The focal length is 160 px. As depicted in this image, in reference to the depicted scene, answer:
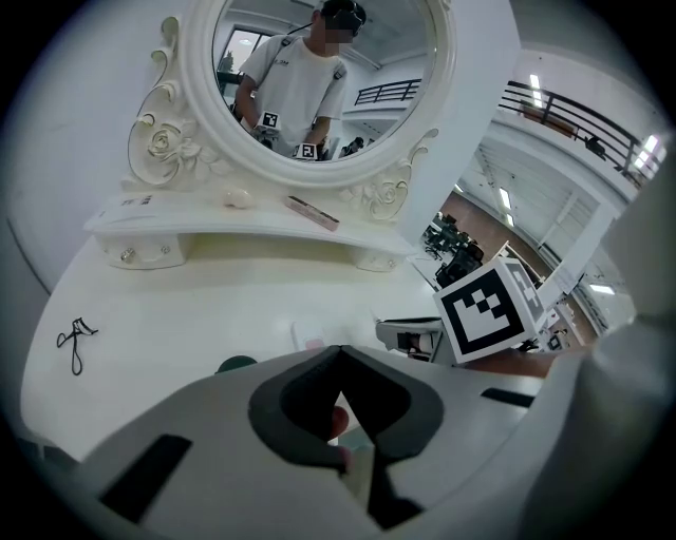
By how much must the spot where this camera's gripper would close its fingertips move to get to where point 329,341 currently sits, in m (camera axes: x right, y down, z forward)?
(-0.023, 0.059, 0.127)

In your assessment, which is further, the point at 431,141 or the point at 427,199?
the point at 427,199

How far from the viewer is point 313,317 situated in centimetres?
25.9

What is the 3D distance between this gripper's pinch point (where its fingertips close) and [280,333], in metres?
0.146

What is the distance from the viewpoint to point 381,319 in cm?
31.7

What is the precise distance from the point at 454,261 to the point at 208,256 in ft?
10.522

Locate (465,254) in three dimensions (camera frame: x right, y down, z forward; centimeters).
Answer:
(219.8, -26.0, 234.3)

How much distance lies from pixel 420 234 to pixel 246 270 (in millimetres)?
730

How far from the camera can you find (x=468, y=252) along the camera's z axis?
2.307 meters

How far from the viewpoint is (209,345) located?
0.523 feet

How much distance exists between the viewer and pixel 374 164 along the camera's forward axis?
326 mm

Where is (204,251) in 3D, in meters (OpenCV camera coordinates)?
(-0.263, -0.036, 0.258)

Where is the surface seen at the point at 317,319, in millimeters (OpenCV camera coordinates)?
(-36, 84, 260)

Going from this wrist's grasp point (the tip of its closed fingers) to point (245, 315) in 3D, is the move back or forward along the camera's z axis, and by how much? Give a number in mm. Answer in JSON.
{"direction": "forward", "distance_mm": 102}

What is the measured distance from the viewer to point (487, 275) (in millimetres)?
96

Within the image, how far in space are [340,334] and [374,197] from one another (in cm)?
34.9

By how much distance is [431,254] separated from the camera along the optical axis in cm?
402.0

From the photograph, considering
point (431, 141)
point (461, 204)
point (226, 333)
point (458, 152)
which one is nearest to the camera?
point (226, 333)

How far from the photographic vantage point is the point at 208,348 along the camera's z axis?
156 millimetres

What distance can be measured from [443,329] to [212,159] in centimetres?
41.5

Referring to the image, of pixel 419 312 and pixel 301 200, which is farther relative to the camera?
pixel 419 312

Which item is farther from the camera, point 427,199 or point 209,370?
point 427,199

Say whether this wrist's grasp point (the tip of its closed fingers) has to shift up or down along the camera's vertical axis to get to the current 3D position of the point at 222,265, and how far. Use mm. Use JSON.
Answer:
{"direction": "up", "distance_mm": 61}

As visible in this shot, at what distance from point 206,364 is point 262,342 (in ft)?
0.254

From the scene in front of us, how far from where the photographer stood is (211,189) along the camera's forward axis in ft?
0.786

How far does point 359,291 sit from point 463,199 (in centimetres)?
577.9

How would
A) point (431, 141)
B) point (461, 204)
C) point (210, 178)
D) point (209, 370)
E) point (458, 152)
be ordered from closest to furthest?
point (209, 370) < point (210, 178) < point (431, 141) < point (458, 152) < point (461, 204)
